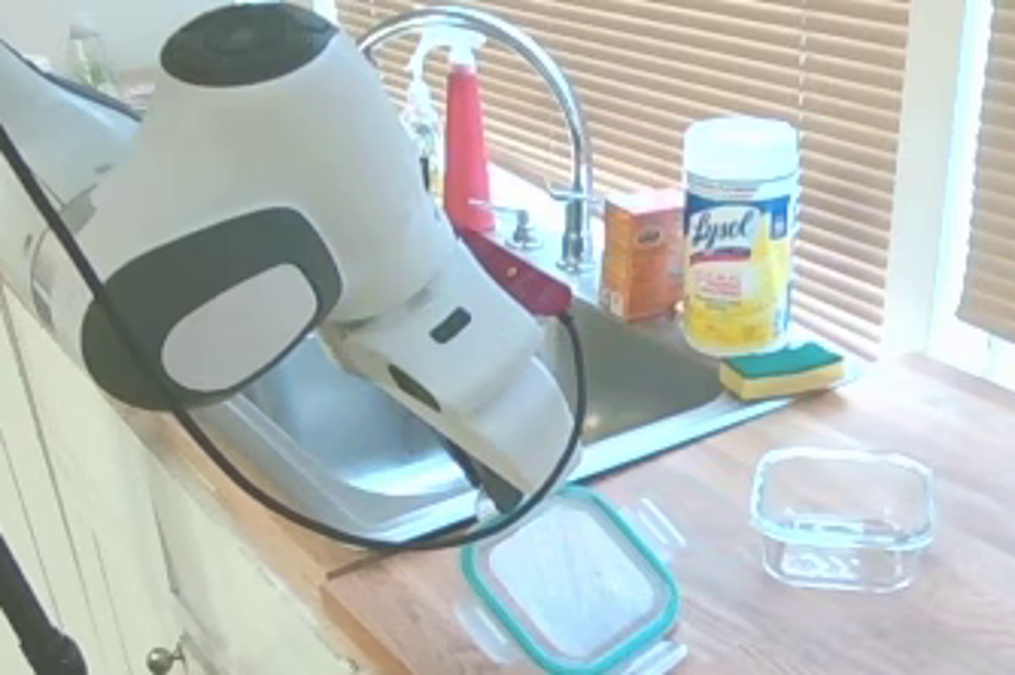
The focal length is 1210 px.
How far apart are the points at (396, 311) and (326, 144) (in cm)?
9.6
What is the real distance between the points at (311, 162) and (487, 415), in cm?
14.7
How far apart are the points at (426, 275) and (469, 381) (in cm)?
5.5
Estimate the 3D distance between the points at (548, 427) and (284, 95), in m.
0.204
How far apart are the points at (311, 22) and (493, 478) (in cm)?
30.7
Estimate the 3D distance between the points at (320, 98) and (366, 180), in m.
0.042
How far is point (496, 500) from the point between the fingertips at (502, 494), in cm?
1.9
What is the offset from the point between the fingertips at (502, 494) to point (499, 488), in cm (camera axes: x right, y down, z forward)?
0.2, -0.4, -2.5
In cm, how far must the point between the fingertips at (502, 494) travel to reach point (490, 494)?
2.9
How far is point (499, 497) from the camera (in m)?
0.762
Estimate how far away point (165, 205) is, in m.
0.484
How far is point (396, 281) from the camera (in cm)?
57.0
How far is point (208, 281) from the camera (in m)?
0.484
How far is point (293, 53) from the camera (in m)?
0.485
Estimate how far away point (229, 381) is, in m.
0.515
